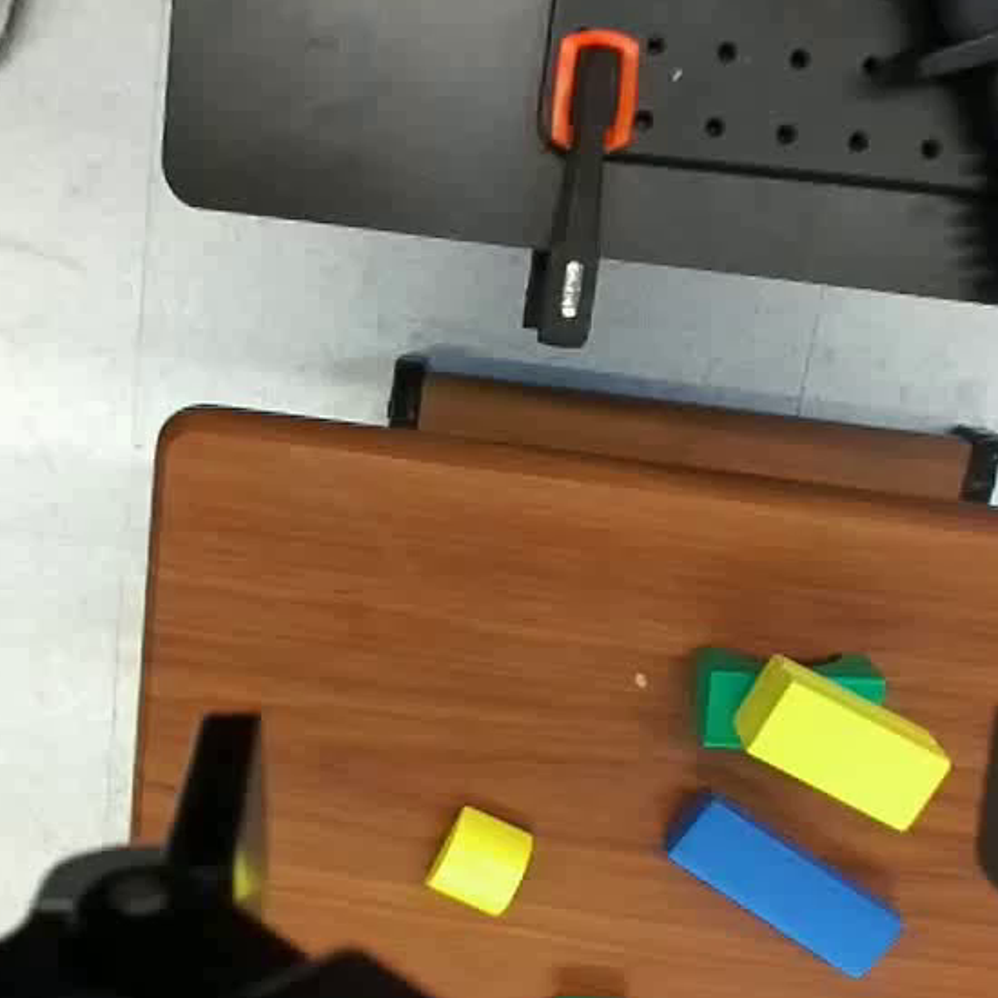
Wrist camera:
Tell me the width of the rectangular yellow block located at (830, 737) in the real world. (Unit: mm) 34 millimeters
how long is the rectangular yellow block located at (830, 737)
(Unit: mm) 68 millimeters
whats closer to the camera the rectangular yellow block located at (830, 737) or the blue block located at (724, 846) the rectangular yellow block
